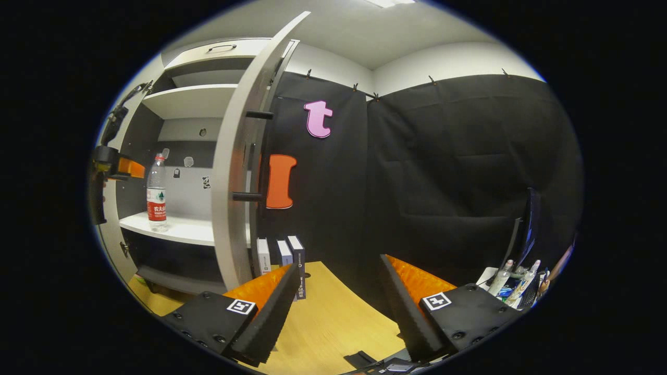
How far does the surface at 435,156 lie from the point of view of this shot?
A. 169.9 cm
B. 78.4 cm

B.

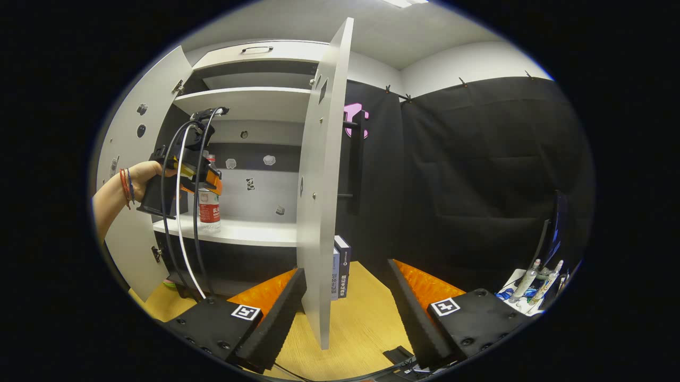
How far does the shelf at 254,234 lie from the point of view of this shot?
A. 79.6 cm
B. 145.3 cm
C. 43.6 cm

C.

